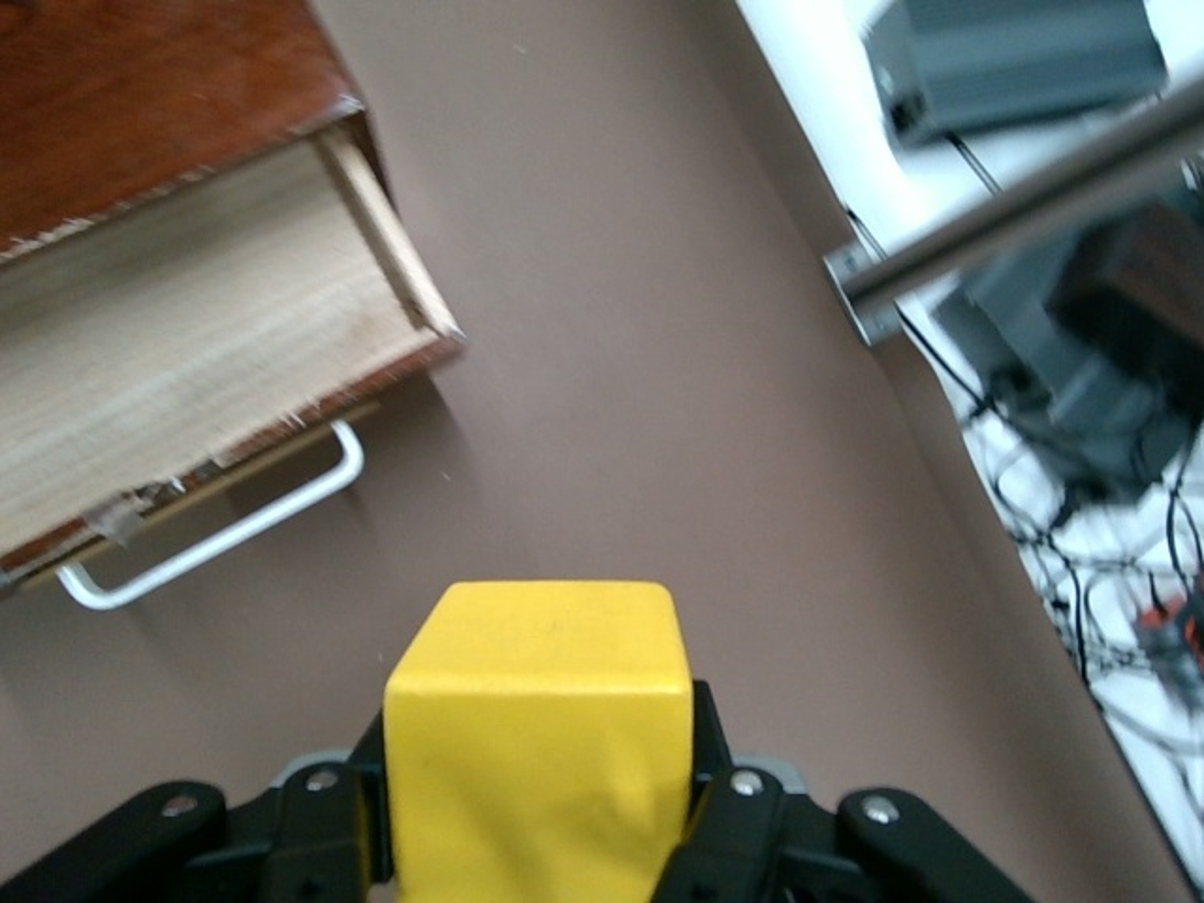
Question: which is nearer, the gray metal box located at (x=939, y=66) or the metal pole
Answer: The metal pole.

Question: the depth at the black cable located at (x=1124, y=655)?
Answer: Roughly 0.640 meters.

